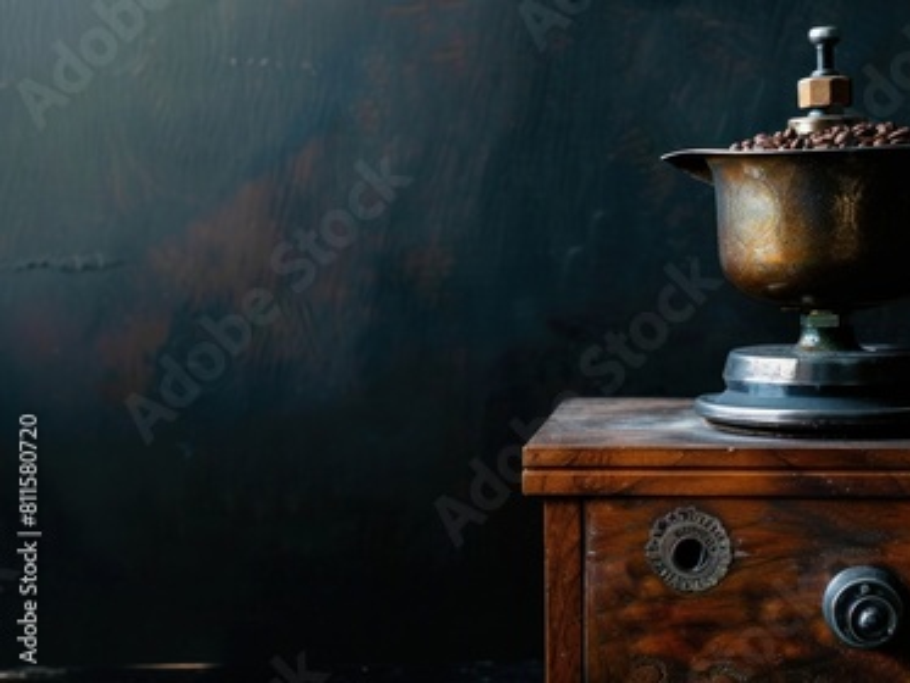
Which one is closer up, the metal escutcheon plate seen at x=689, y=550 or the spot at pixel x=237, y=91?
metal escutcheon plate seen at x=689, y=550
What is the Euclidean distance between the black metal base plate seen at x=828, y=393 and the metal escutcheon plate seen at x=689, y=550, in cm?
7.6
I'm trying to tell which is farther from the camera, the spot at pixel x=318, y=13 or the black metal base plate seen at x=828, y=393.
spot at pixel x=318, y=13
